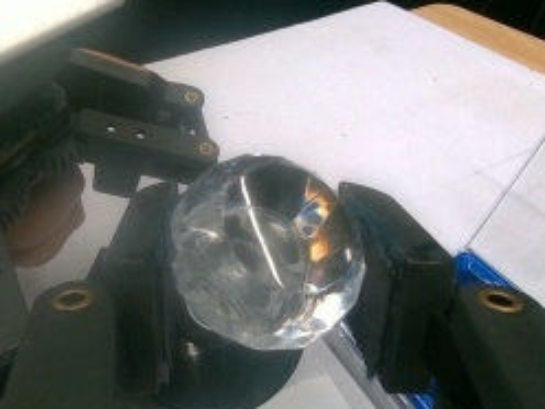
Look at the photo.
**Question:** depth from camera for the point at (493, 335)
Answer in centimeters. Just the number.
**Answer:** 6.7

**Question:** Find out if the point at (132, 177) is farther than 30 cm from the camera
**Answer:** no

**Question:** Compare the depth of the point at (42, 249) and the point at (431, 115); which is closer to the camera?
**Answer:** point at (42, 249)

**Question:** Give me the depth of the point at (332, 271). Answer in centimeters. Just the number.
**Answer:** 8.7

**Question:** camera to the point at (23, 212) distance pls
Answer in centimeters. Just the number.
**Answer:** 15.6

